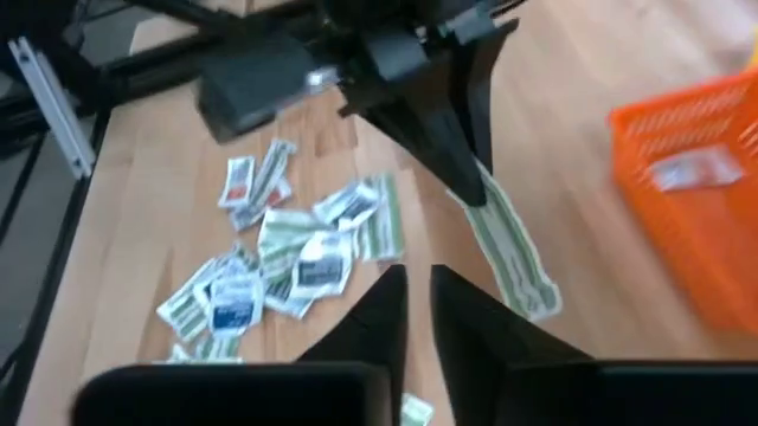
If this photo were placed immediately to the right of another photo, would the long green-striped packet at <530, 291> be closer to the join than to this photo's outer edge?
no
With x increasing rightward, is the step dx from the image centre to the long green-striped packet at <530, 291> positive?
yes
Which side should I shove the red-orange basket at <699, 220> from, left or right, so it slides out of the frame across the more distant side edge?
right
